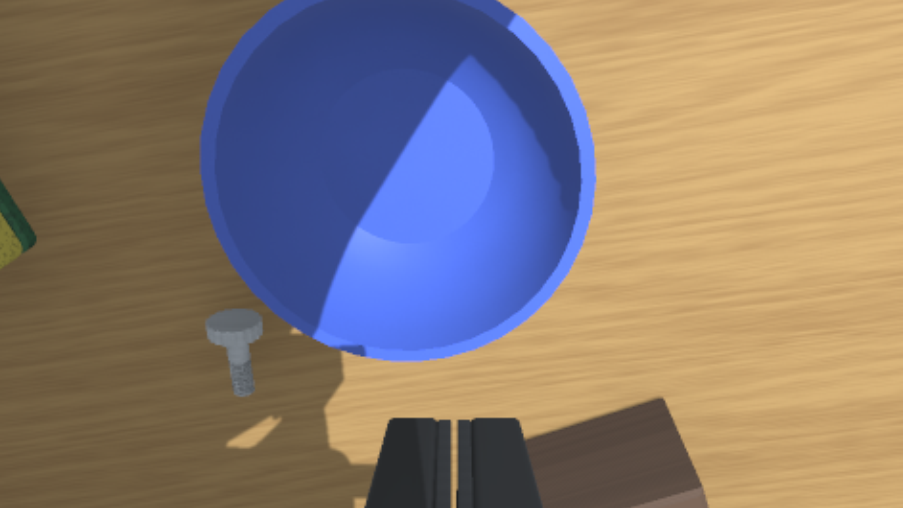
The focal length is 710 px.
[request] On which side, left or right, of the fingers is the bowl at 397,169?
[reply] Left
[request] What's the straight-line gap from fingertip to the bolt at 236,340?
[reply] 11.3 centimeters
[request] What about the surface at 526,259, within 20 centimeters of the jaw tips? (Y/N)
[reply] Y
